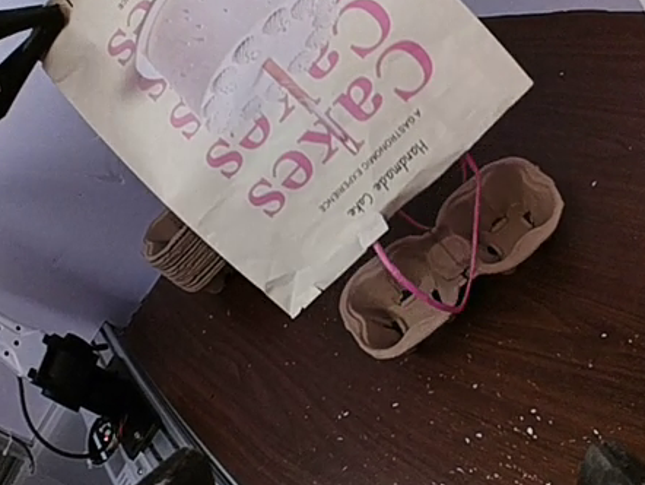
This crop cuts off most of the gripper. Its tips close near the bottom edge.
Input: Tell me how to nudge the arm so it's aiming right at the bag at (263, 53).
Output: Left by 75 mm and up by 65 mm
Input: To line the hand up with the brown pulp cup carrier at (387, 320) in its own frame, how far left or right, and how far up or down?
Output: Left by 4 mm and down by 170 mm
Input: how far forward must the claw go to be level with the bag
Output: 225 mm
